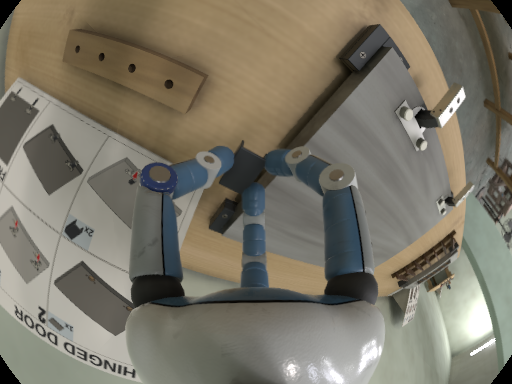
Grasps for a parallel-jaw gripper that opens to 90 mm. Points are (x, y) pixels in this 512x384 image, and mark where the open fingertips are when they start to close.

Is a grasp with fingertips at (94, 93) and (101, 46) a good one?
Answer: No

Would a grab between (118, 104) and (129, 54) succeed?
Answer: No

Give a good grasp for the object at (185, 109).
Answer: [[116, 86], [134, 32]]

